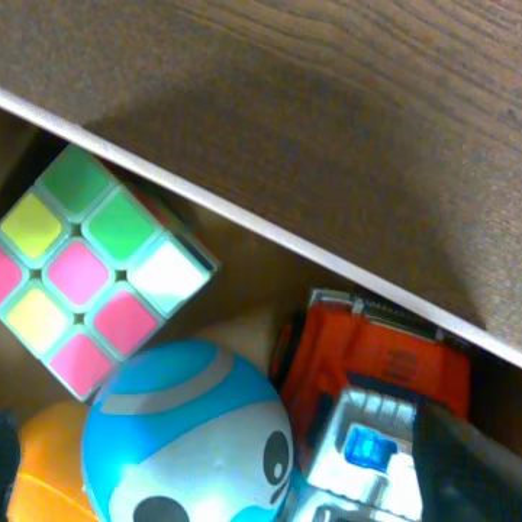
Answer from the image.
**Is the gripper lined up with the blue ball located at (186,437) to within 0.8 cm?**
No.

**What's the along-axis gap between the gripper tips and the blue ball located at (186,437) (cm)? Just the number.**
1.6

